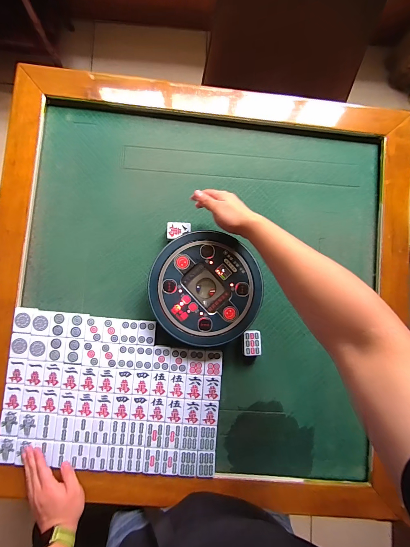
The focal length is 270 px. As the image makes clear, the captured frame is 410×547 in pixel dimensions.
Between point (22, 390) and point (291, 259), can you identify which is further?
point (22, 390)

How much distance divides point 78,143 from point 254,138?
40.5 cm

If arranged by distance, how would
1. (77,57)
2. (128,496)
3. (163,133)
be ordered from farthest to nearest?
(77,57) → (163,133) → (128,496)

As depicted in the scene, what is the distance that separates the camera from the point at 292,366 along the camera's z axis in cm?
60.5

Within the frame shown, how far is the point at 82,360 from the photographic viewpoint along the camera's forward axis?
53.6 centimetres

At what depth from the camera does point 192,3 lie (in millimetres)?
1329

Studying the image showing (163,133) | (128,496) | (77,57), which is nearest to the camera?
(128,496)

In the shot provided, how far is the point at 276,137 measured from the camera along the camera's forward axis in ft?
2.173

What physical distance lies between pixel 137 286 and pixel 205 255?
0.172 meters

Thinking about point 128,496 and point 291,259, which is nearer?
point 291,259

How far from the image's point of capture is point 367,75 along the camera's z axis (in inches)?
60.05

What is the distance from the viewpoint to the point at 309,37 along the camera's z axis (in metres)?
0.750

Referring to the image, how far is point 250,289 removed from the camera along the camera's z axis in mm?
546

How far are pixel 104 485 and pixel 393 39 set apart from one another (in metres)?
2.188

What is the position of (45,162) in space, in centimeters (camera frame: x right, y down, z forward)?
(-35.7, -24.5, 59.4)

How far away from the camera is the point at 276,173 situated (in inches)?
25.20

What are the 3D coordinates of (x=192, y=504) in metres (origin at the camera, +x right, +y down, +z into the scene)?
(-0.024, 0.434, 0.477)

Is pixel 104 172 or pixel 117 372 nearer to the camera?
pixel 117 372

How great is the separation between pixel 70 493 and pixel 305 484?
472 millimetres

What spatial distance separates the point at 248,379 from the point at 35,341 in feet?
1.510

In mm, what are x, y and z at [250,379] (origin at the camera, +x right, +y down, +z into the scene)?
(100, 238, 586)

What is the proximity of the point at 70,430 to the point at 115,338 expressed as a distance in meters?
0.205

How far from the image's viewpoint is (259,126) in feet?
2.139
